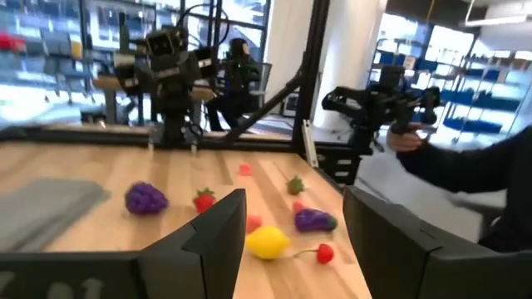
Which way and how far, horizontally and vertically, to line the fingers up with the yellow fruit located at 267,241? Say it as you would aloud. Left one centimetre / down eighteen centimetres.
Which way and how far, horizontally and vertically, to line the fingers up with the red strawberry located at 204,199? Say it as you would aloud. Left twelve centimetres / down seventeen centimetres.
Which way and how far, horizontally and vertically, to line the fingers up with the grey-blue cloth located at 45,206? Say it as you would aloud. Left thirty-three centimetres / down fifteen centimetres.
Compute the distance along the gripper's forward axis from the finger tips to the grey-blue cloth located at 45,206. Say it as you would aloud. Twenty-three centimetres.
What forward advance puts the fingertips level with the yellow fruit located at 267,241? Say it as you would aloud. Twenty centimetres.
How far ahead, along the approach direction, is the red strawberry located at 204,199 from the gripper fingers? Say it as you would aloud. Thirty centimetres.
